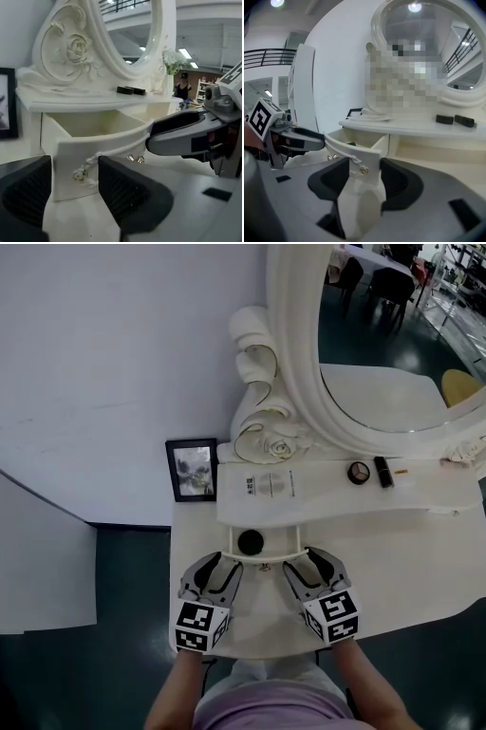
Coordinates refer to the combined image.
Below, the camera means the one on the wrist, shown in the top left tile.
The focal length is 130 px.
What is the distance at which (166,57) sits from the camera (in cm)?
65.7

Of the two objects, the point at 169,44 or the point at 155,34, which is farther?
the point at 169,44

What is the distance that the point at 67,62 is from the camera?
0.778 feet

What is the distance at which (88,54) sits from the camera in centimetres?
27.9

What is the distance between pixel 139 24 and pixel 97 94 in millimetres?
3252

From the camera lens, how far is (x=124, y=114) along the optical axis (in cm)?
19.8

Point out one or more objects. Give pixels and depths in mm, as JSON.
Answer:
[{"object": "metal knob", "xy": [78, 173], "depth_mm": 110}]

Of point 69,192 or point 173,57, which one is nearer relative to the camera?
point 69,192

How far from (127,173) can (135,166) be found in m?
0.01

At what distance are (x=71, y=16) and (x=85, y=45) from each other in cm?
7.7

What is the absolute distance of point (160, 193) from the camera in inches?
2.46

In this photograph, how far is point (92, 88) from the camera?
0.33m

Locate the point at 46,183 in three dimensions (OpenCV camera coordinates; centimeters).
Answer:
(-5.2, 5.0, 8.2)

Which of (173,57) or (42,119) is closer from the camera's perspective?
(42,119)

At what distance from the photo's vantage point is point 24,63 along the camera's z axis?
0.654 feet

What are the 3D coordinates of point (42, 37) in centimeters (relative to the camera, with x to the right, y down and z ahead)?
(-14.0, -16.0, 17.2)

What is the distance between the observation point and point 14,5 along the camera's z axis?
129 millimetres

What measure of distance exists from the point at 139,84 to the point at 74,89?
1.103ft
